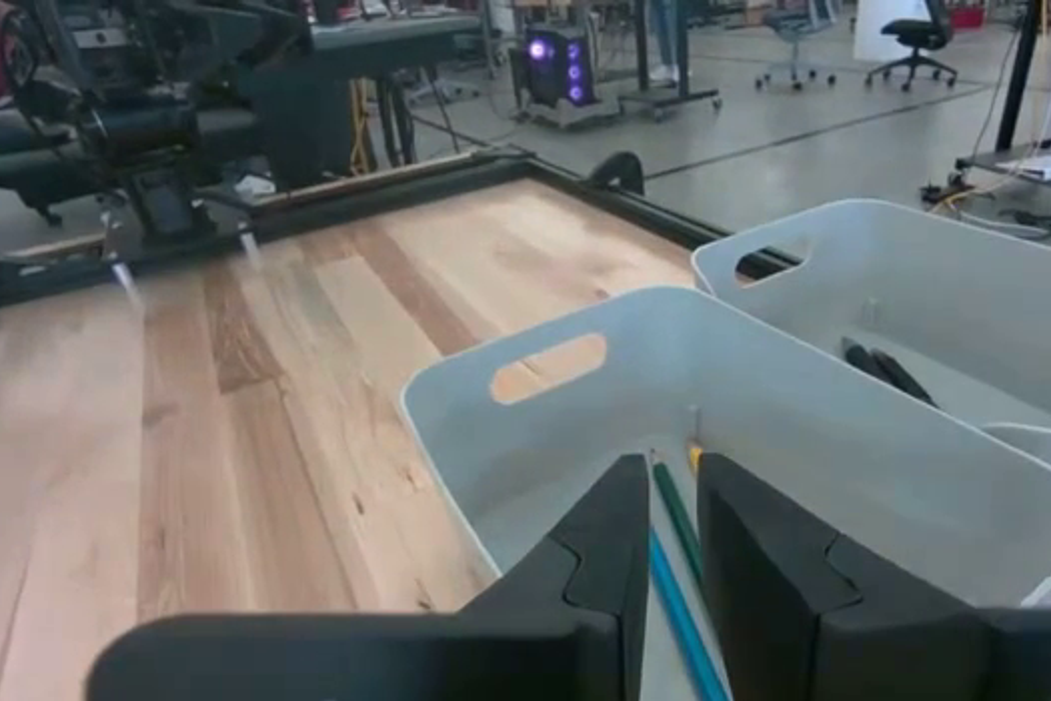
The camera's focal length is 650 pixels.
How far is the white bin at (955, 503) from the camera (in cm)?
21.8
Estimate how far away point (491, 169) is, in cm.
75.1
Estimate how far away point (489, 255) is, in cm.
56.8
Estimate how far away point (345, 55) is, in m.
1.01
